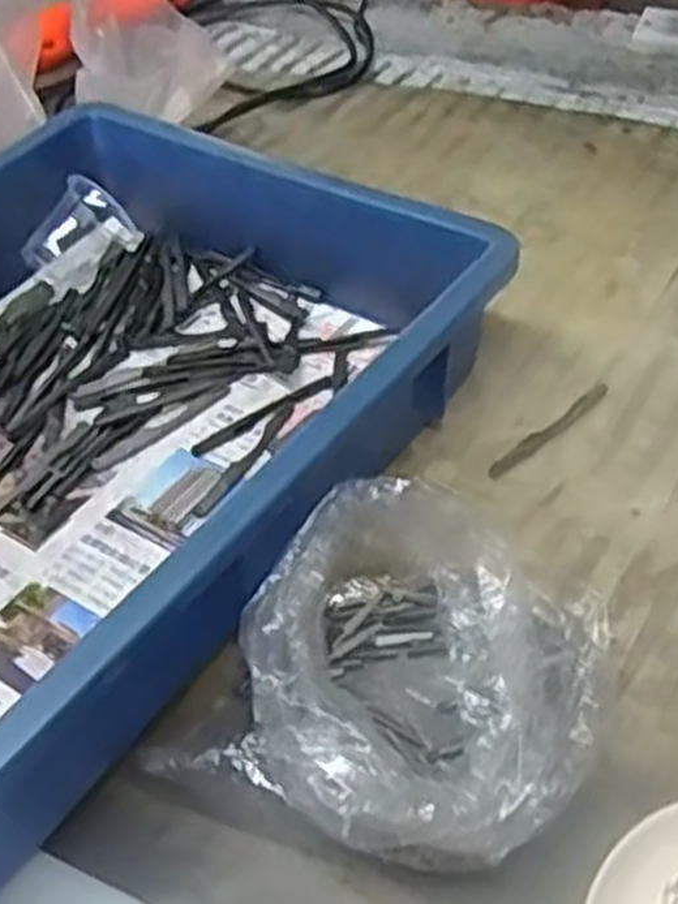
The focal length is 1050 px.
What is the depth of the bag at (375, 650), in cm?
38.3
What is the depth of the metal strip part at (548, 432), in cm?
50.5
